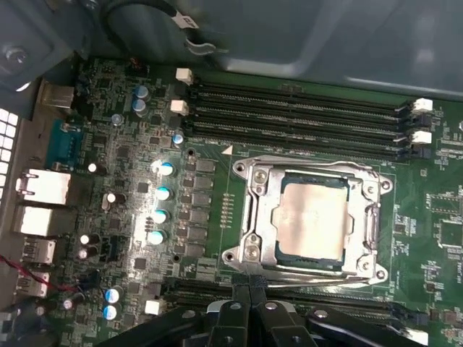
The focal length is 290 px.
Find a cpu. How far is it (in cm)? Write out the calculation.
Location: (309, 223)
Edge pixels: (272, 217), (345, 224)
Apparent size = √((345 − 272)² + (224 − 217)²) = 73 px
Real size ≈ 4.5 cm
Distance from the camera = focal length × real size ÷ apparent size = 290 × 4.5 ÷ 73 = 17.9 cm
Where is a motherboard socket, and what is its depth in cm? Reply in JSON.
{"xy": [249, 216], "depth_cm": 17.7}
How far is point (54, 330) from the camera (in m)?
0.170
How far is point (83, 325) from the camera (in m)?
0.171
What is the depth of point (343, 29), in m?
0.140
